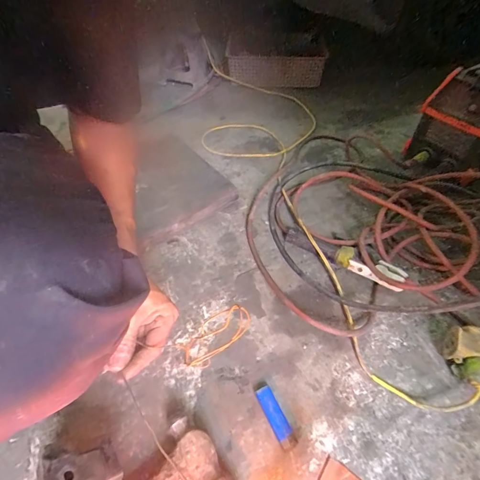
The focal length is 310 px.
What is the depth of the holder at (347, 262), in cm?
58.5
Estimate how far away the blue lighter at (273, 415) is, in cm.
42.7
